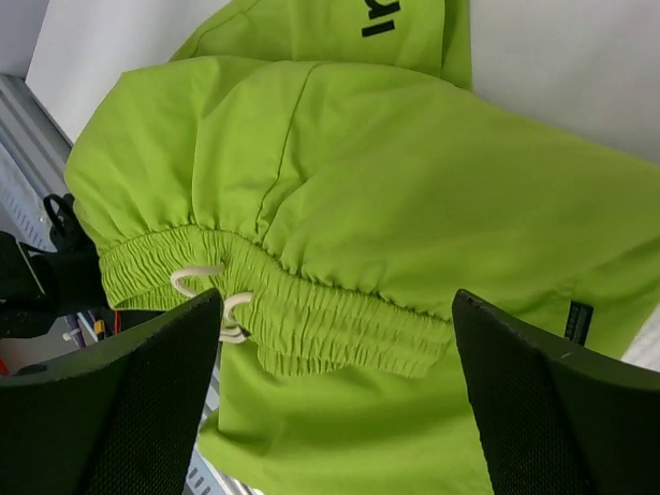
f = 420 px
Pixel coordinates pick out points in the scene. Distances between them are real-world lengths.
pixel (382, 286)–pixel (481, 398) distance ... 11 cm.
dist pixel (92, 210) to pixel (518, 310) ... 32 cm.
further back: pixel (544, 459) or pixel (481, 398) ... Pixel (481, 398).
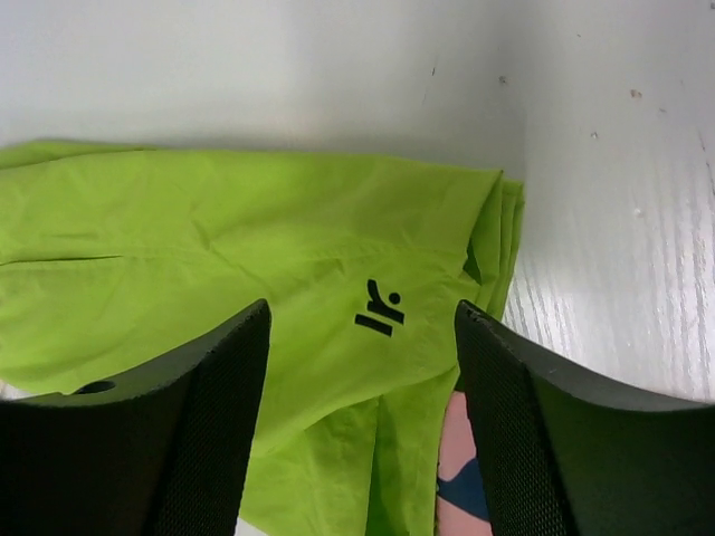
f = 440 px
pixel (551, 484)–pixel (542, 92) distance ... 19 cm.
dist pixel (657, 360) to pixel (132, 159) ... 37 cm.
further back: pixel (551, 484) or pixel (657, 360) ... Pixel (657, 360).
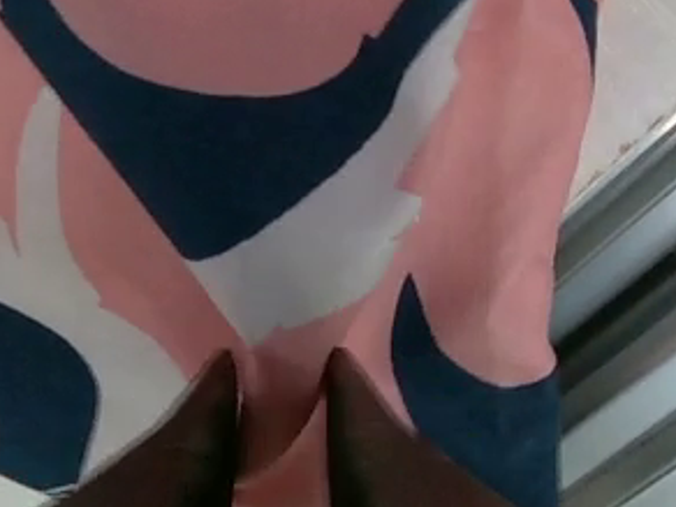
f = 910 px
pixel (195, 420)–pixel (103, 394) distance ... 7 cm.
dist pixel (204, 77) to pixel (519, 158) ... 5 cm.
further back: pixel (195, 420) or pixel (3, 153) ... Pixel (3, 153).
